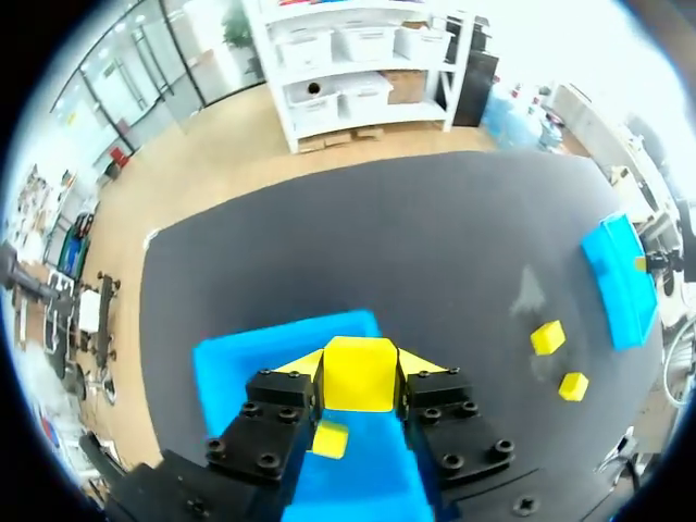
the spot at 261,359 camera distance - 0.2 m
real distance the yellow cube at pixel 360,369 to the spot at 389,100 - 1.6 m
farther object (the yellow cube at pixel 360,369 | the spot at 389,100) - the spot at 389,100
